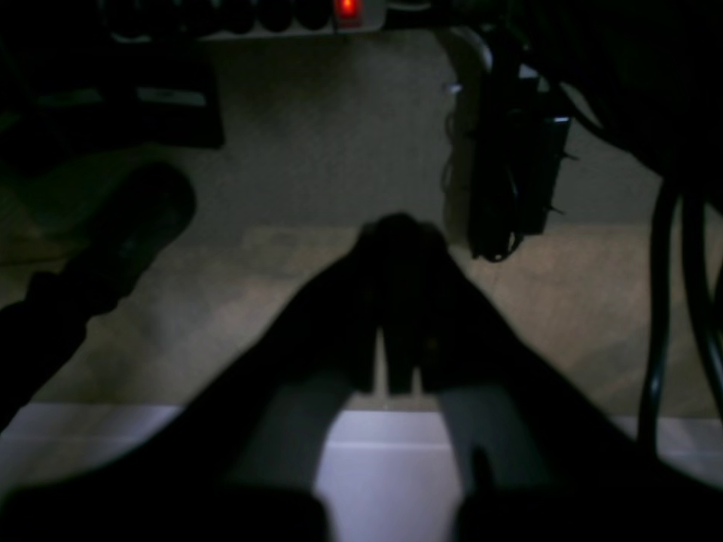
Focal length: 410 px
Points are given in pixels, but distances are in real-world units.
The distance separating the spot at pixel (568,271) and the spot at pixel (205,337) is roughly 34.1 inches.
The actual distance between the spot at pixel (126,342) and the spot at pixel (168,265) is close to 13.1 inches.
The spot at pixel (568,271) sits 34.0 inches from the camera.
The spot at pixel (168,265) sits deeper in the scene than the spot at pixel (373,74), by 11.6 inches.
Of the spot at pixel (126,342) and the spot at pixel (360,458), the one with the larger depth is the spot at pixel (360,458).
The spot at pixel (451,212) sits 29.1 inches from the camera.
